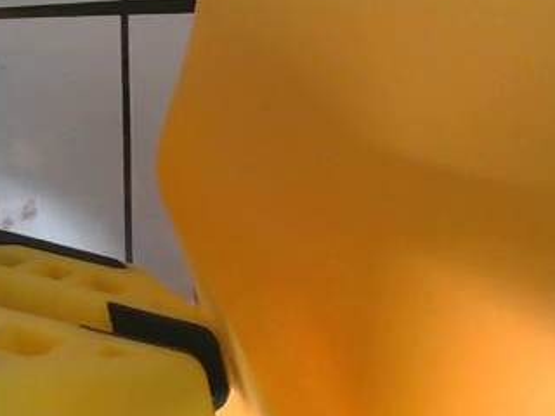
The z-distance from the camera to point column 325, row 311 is 15.2 centimetres.
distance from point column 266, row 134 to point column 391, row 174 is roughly 3.5 centimetres
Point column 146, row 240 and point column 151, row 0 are 6.6 centimetres apart.
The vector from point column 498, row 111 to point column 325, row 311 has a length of 5.8 centimetres.
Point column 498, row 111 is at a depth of 11.9 centimetres.
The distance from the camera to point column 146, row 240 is 19.7 centimetres.
